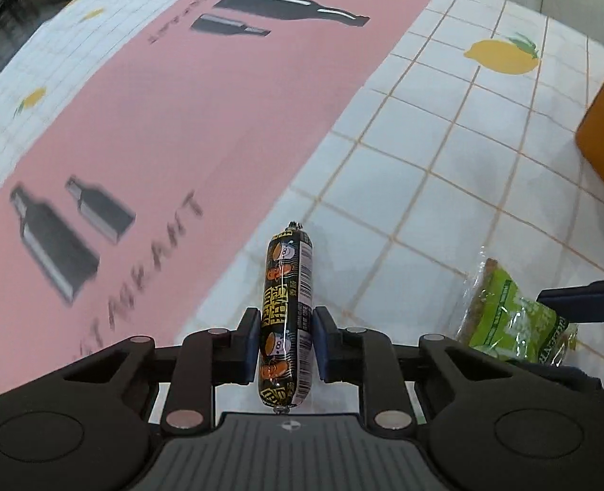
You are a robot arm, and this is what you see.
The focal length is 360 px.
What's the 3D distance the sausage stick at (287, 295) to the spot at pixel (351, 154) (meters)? 0.11 meters.
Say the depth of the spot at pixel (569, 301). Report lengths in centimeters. 13 centimeters.
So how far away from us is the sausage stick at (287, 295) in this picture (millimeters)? 145 millimeters.
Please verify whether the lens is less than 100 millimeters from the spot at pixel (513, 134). No.
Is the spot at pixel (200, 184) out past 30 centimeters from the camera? No.
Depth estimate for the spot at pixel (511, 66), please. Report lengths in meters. 0.23 meters.
